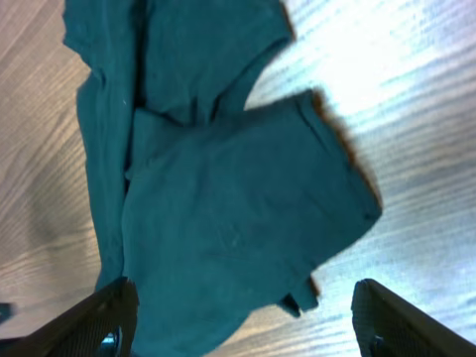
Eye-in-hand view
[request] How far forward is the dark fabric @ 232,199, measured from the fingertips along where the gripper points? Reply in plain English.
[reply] The remaining forward travel before the fingers are even with the dark fabric @ 232,199 is 16.8 cm.
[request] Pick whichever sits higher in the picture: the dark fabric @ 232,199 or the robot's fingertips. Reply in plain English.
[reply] In the picture, the dark fabric @ 232,199 appears higher than the robot's fingertips.
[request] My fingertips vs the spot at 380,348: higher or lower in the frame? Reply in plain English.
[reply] In the frame, the fingertips appear higher than the spot at 380,348.
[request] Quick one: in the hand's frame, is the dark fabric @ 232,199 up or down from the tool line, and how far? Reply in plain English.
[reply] The up/down move of the end effector in its own frame that lines it up with the dark fabric @ 232,199 is 5.9 cm down.
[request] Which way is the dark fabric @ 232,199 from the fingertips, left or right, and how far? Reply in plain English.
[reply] I need to move sideways to line up with the dark fabric @ 232,199, and the move is 1.1 cm left.
